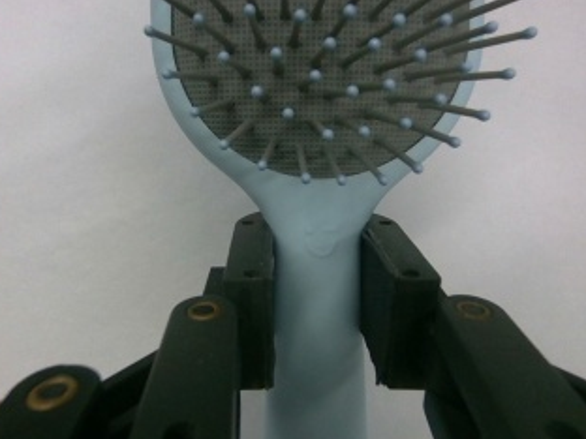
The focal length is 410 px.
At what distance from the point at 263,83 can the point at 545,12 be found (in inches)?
6.49

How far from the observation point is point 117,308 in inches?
5.84

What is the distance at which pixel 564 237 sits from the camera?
0.163 m

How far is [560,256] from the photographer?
16.1 cm

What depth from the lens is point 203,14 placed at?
3.01 inches

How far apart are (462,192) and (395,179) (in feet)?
0.289

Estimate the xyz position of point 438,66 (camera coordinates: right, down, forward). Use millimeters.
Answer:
(29, -30, 82)

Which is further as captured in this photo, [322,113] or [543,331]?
[543,331]

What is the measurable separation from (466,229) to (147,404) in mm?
142

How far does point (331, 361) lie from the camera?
9.1 cm

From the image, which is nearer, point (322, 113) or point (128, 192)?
point (322, 113)

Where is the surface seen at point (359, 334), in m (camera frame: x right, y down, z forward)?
(0.015, 0.027, 0.095)

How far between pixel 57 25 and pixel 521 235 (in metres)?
0.207

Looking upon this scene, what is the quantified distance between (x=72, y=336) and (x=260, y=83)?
12.2cm

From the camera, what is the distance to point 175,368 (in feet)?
0.184

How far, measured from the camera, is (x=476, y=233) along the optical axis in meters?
0.161

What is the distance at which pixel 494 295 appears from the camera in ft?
0.517

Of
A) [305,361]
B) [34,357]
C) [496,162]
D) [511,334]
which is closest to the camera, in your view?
[511,334]

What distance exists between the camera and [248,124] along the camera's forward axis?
8.0 cm

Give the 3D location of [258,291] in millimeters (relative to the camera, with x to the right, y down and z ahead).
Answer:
(-6, 13, 74)

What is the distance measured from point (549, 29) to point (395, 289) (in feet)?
0.547

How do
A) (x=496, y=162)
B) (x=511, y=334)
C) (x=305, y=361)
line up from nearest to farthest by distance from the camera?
(x=511, y=334)
(x=305, y=361)
(x=496, y=162)

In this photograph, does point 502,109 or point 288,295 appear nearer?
point 288,295
